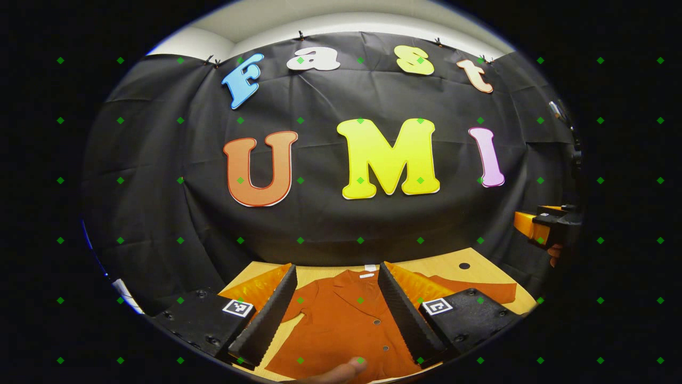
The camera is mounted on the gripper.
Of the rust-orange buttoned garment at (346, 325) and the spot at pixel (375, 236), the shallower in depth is the rust-orange buttoned garment at (346, 325).
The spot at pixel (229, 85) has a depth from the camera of 52.2 cm.
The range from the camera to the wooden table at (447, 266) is 51.6 cm.
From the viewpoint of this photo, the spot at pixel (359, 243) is 58.3 cm away.
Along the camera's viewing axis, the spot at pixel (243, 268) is 67.4 cm out.
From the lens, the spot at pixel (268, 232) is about 59.2 cm away.
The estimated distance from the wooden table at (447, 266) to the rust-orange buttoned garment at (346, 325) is 45.5 cm.
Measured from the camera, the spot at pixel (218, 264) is 63.3 cm away.
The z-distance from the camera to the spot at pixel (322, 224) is 56.8 cm.
